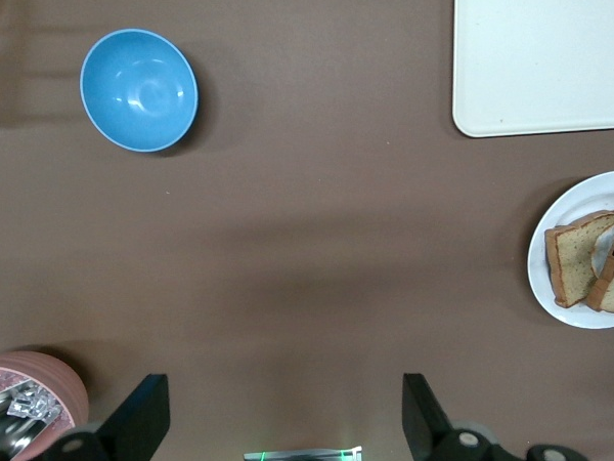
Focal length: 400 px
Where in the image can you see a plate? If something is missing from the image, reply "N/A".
(570, 212)
